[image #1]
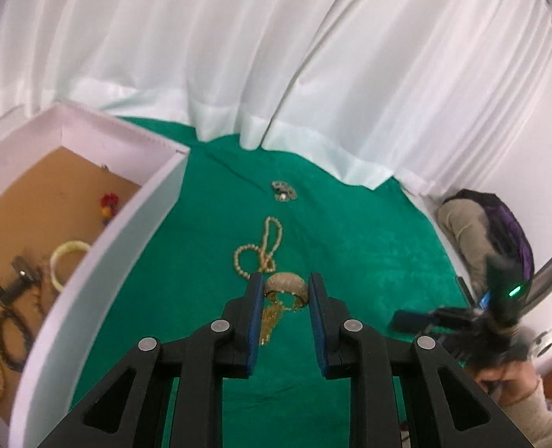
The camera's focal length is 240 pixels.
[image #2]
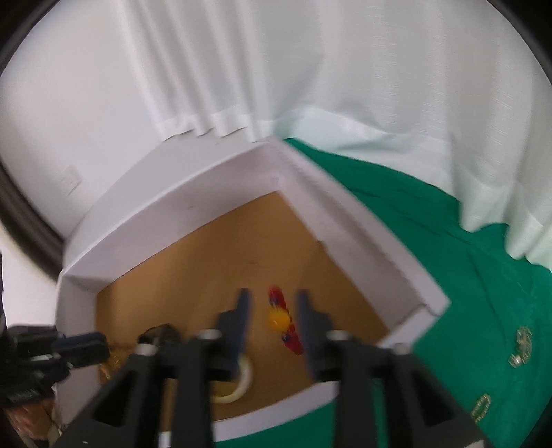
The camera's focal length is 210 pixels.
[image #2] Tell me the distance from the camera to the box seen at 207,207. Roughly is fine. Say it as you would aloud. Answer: thirty-three centimetres
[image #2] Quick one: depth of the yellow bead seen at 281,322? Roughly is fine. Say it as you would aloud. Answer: twelve centimetres
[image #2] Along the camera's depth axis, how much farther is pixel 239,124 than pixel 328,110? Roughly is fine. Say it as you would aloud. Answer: twenty-four centimetres
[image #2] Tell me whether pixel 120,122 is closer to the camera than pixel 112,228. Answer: no
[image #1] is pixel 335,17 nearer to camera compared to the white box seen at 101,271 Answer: no
